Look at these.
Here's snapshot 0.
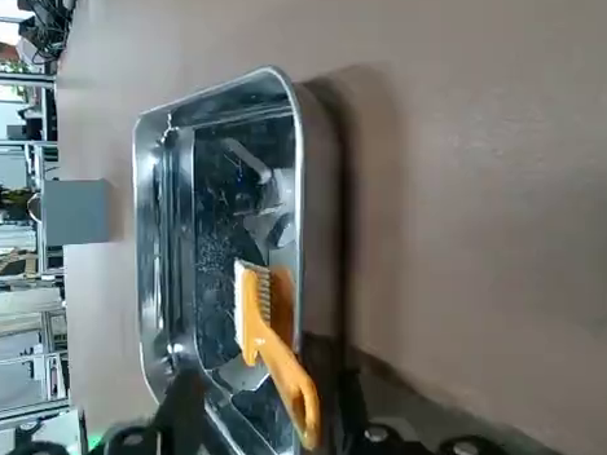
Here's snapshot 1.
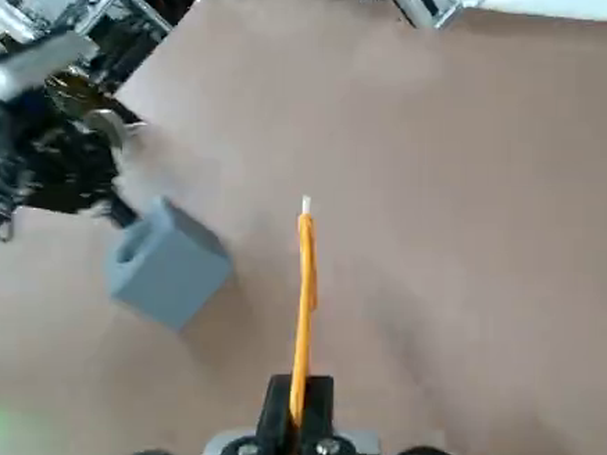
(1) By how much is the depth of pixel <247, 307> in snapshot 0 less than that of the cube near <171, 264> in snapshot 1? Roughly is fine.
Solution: 28 cm
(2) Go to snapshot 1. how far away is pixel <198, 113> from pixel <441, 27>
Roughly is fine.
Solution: 50 cm
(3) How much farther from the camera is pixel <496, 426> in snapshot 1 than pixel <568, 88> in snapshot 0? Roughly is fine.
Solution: 17 cm
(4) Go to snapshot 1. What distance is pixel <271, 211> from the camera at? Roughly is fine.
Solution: 56 cm
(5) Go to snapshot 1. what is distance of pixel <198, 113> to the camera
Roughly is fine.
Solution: 92 cm
